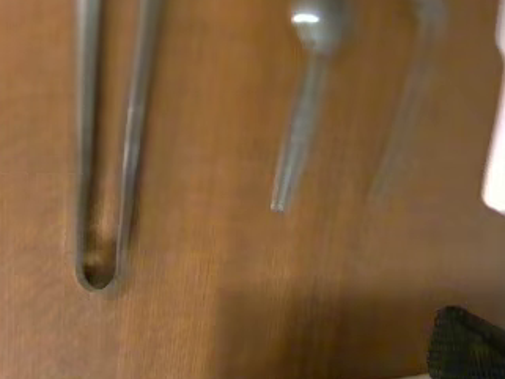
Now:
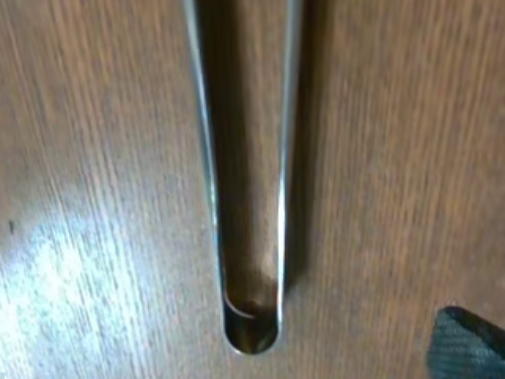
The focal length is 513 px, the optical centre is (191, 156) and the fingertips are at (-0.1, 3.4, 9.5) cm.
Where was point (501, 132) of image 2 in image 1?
[243, 130]
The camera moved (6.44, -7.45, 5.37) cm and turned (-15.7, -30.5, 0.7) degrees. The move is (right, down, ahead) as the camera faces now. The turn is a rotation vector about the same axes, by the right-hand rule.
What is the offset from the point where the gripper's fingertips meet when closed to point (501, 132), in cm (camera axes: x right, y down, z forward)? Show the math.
Same point in image 1: (243, 130)
Lens distortion: small
Corrected for the turn = (243, 130) rotated by (15.7, 30.5, -0.7) degrees = (583, -49)
Shift in y = -49 - 132 = -181 px
Pixels from centre = -49 - 156 = -205 px
Depth = (focal length * move down - pixels from centre * move ahead) / shift = (513 * (-7.45) - (-205) * 5.37) / (-181) = (-3821.85 - (-1100.85)) / (-181) = -2721 / (-181) = 15.0 cm
Right of the camera = (x - centre x) * depth / focal length = (501 - 191) * 15.0 / 513 = 9.1 cm
Down from the camera = (y - centre y) * depth / focal length = (132 - 156) * 15.0 / 513 = -0.7 cm
From the fingertips = (right, down, depth) - fingertips = (9.1, -0.7, 15.0) - (-0.1, 3.4, 9.5) = (9.2, -4.1, 5.5) cm
Between the fingers? no
